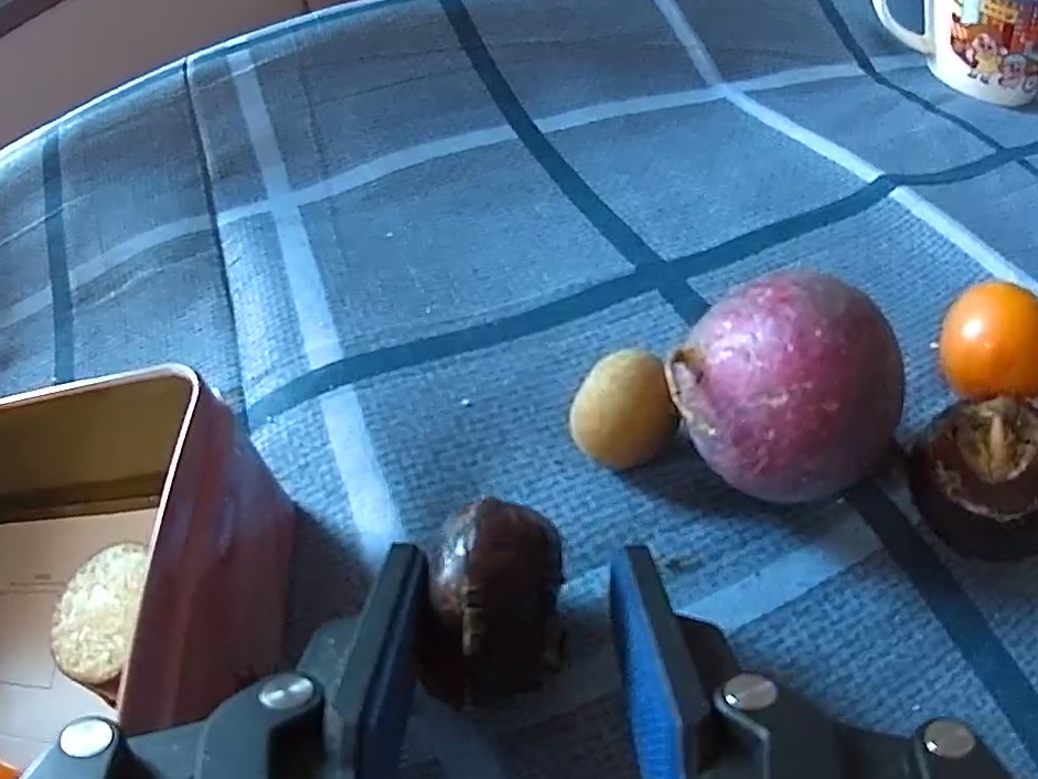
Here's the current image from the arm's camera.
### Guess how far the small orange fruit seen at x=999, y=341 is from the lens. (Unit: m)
Approximately 0.135m.

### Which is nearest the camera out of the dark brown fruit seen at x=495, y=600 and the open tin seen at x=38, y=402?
The dark brown fruit, it seems.

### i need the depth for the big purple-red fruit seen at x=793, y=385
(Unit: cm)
The big purple-red fruit seen at x=793, y=385 sits about 11.7cm away.

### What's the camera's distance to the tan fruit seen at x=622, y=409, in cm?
About 14.5cm from the camera.

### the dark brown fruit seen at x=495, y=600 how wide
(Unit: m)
Something like 0.021m.

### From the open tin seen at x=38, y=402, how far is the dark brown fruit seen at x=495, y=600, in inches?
About 4.8in, straight-line.

